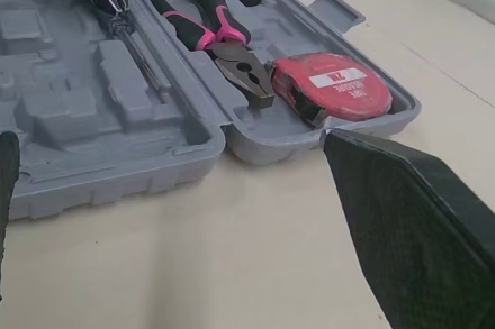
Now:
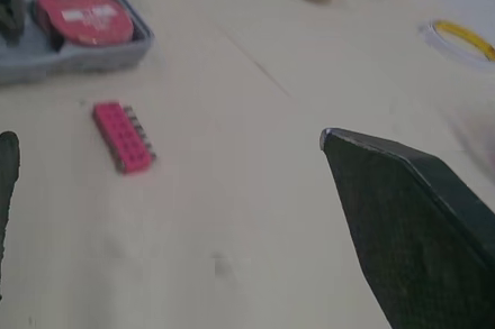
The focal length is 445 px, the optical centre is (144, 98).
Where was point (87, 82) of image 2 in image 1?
hidden
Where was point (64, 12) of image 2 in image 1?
[312, 77]
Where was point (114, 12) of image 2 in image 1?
[364, 76]
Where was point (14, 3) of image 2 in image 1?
[255, 69]
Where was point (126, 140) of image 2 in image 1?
hidden
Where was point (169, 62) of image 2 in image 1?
[435, 133]
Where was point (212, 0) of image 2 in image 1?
[445, 53]
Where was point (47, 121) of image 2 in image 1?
[331, 215]
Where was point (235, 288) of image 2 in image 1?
out of view
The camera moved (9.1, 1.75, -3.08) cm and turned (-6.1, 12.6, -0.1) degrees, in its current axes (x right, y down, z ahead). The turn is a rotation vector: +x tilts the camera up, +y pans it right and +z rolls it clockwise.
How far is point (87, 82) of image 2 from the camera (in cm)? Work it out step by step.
Match in image 1: hidden, so can't triangulate
Estimated depth: about 27.6 cm
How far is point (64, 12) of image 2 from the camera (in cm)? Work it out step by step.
Match in image 1: (312, 77)
Lens distortion: small
Corrected for the turn = (312, 77) rotated by (6.1, -12.6, 0.1) degrees = (208, 32)
Shift in x = 208 - 64 = 144 px
Pixels from centre = 208 - 144 = 64 px
Depth = (focal length * move right - pixels from centre * move ahead) / shift = (445 * 9.1 - 64 * (-3.08)) / 144 = (4049.5 - (-197.12)) / 144 = 4246.62 / 144 = 29.5 cm
